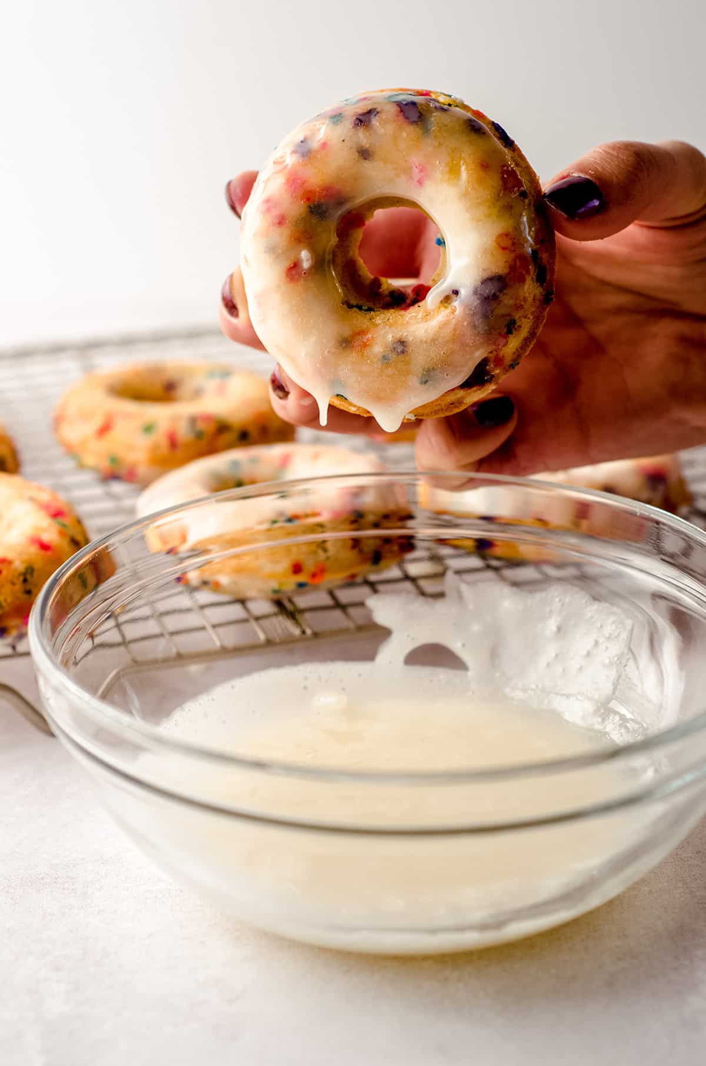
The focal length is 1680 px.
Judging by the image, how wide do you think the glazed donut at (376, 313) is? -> 3.2 inches
